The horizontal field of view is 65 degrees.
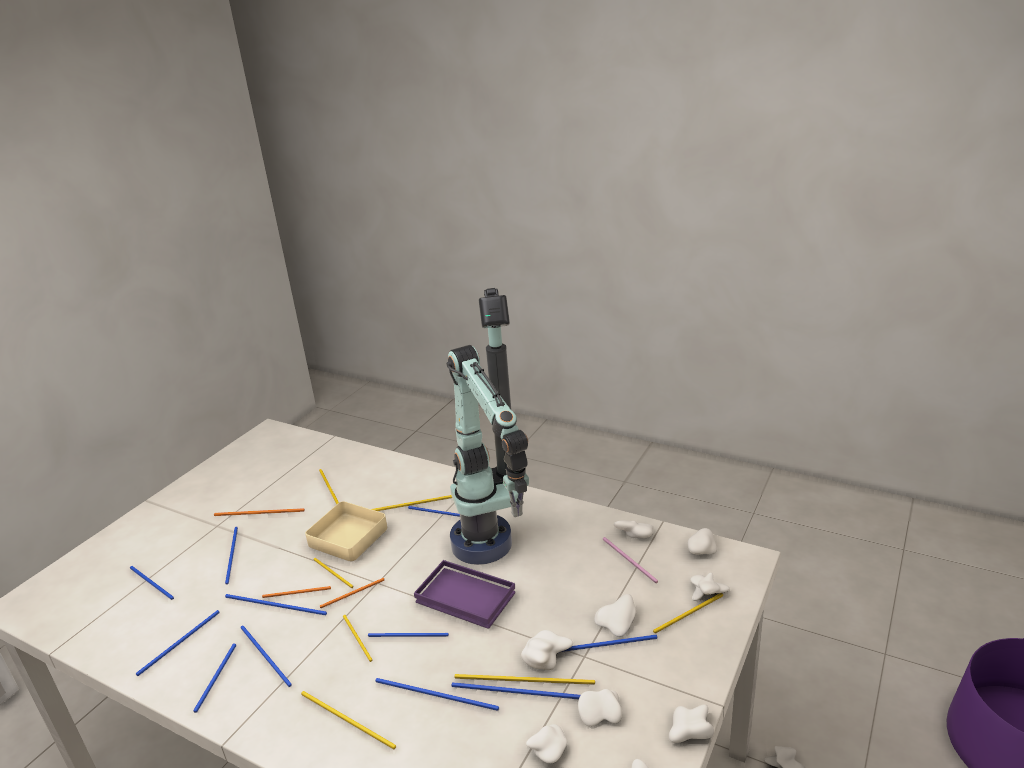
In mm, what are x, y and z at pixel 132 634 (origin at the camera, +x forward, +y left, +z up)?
(2020, 959, -633)

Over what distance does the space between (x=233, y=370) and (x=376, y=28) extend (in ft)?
5.891

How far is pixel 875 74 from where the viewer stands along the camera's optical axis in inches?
112.66

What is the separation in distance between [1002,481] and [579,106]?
2360 millimetres

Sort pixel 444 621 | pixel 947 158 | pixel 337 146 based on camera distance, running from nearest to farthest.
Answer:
pixel 444 621 < pixel 947 158 < pixel 337 146

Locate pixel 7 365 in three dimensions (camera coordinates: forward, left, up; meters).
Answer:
(3.031, 1.913, 0.070)

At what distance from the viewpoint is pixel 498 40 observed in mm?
3490

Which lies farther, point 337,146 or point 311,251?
point 311,251

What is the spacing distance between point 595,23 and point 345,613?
98.75 inches

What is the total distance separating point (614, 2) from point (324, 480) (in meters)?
2.180

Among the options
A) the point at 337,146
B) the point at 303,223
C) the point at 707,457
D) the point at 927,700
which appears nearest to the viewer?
the point at 927,700

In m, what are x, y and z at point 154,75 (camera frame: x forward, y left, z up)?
(3.359, 1.502, 1.296)

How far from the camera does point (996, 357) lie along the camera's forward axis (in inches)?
121.70

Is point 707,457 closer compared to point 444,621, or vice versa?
point 444,621

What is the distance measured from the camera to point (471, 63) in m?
3.600

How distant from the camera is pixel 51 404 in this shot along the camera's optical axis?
10.536ft

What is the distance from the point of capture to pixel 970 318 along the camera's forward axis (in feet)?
10.083

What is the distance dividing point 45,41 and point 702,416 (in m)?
3.127

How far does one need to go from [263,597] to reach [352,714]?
0.487m

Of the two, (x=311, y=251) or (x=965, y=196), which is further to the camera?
(x=311, y=251)

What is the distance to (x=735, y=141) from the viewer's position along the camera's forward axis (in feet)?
10.495

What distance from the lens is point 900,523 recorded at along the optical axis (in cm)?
337.1

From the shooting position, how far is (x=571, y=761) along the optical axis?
1617 mm
